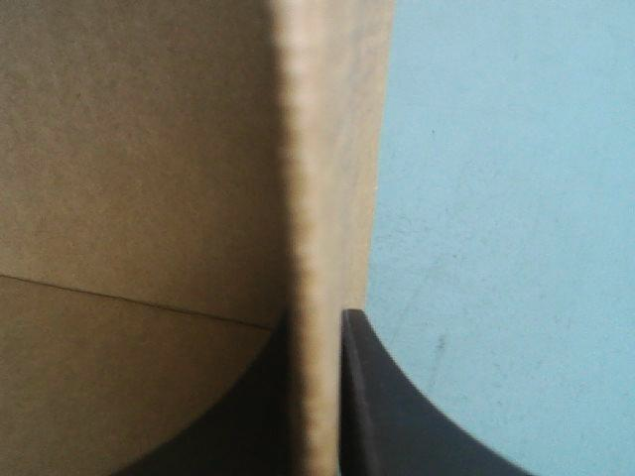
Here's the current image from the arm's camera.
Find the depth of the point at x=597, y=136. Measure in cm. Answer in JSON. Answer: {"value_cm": 36.5}
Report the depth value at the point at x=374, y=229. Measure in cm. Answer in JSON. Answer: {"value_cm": 33.9}
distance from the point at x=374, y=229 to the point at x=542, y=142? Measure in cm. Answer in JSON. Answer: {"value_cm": 14.1}
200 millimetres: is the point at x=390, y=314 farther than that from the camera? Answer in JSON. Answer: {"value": true}
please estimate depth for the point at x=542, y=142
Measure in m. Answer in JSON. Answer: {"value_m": 0.360}
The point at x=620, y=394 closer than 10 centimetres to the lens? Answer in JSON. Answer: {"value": false}
